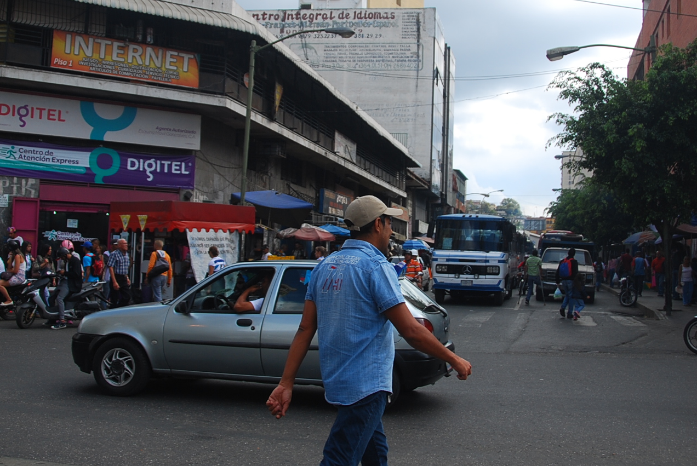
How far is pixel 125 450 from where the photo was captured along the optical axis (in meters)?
5.43

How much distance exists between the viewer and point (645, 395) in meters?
7.92

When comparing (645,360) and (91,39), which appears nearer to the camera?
(645,360)

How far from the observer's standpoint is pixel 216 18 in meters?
21.9

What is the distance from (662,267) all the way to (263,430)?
78.7 ft

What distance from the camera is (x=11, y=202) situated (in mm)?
20737

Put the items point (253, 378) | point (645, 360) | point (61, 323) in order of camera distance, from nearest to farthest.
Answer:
point (253, 378), point (645, 360), point (61, 323)

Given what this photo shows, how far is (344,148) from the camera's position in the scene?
119ft

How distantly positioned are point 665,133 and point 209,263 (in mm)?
12300

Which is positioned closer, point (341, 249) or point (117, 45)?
point (341, 249)

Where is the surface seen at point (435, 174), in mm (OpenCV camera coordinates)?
(7800, -5267, 62631)

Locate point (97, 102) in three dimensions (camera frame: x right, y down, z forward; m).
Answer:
(-7.59, -3.99, 21.71)

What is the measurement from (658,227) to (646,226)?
354 millimetres

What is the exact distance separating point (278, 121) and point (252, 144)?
1.36 metres

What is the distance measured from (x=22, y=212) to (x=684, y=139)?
1839 cm

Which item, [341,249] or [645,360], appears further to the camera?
[645,360]

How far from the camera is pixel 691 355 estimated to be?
11.5m

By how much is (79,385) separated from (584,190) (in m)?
42.4

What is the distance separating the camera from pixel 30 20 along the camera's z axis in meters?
20.6

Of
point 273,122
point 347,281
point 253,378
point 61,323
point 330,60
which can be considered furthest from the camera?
point 330,60

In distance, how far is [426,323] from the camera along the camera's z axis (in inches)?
292

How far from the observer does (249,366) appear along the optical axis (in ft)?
23.5

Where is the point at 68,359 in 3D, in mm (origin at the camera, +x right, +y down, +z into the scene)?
(-3861, 1740, 10048)
